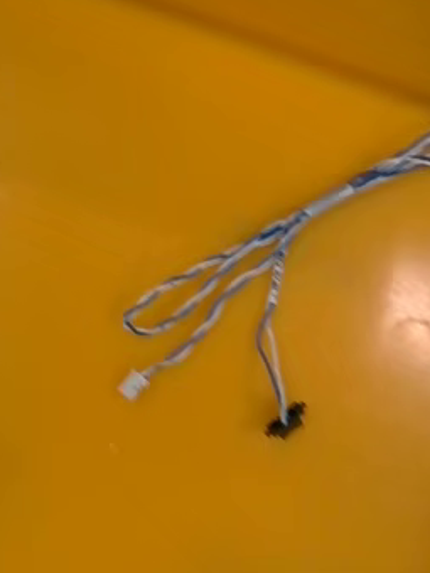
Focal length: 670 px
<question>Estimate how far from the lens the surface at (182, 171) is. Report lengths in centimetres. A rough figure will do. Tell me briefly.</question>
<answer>Roughly 22 centimetres.</answer>
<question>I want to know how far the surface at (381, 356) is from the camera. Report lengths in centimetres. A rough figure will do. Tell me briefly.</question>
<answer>Looks like 23 centimetres.</answer>
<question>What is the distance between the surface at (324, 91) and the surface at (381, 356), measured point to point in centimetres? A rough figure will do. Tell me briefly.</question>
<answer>Roughly 9 centimetres.</answer>
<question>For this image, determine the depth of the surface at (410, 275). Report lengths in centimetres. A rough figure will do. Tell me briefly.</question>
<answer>23 centimetres or so.</answer>
